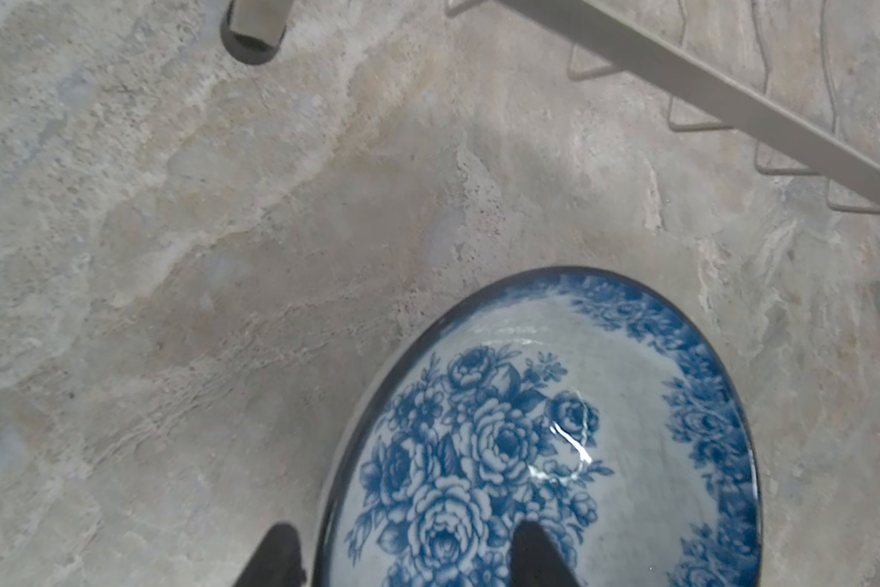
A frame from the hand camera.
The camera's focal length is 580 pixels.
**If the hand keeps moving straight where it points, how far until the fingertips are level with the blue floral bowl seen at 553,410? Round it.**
about 0.06m

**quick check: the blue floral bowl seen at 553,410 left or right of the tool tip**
right

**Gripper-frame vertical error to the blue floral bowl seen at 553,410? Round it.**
down 0.03m

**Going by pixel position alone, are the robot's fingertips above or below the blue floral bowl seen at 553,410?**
below

